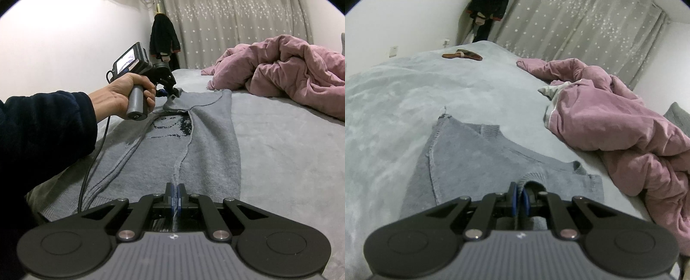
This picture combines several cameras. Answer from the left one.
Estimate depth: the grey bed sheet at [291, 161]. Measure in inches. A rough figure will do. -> 7 inches
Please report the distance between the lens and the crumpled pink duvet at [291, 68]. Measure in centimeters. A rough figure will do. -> 33 centimeters
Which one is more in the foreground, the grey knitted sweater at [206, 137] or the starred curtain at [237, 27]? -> The grey knitted sweater
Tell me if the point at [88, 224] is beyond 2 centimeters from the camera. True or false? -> True
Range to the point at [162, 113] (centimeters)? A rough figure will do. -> 39 centimeters
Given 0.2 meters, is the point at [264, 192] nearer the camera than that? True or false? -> True
